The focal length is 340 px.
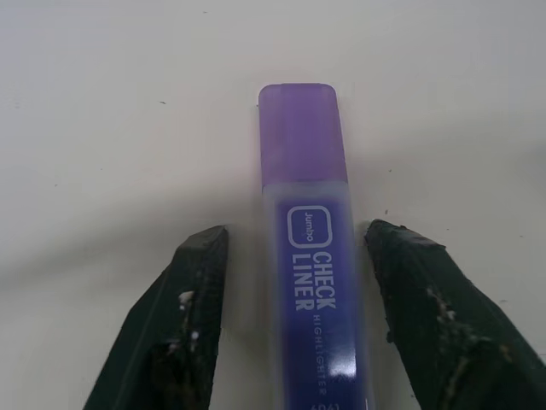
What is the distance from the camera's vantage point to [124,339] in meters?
0.062

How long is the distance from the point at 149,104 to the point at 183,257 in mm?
69

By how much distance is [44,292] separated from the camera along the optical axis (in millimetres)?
100

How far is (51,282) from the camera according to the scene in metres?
0.102

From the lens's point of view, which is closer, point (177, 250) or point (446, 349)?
point (446, 349)

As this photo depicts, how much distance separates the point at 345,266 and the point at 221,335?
41 mm

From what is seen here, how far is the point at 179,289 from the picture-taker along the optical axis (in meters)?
0.069

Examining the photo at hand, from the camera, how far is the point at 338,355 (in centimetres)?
8.2

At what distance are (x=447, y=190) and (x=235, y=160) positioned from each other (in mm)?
73

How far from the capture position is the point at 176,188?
0.368ft

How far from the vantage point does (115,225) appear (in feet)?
0.355

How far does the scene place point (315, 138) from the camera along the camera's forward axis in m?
0.101

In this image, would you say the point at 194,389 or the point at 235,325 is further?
the point at 235,325

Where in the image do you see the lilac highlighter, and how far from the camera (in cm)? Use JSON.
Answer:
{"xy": [307, 240], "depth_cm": 9.0}

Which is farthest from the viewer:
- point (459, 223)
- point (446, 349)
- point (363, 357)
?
point (459, 223)

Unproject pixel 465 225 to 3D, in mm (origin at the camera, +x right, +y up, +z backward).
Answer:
(63, -6, -109)

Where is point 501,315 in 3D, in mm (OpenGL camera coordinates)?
(43, -20, -62)
